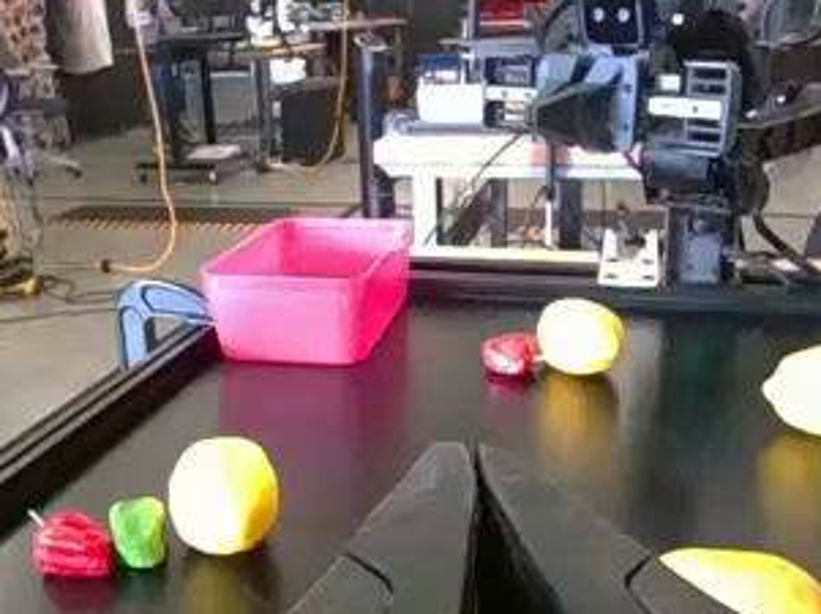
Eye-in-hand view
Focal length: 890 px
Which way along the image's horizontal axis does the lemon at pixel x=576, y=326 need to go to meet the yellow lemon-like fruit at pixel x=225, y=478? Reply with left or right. Left
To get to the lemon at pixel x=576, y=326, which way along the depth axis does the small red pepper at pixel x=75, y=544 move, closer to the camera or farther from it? Farther
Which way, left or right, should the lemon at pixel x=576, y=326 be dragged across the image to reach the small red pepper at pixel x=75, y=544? Left
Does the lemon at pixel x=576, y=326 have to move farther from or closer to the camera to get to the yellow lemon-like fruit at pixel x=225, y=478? Closer
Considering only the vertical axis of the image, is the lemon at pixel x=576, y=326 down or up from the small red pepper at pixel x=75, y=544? Up
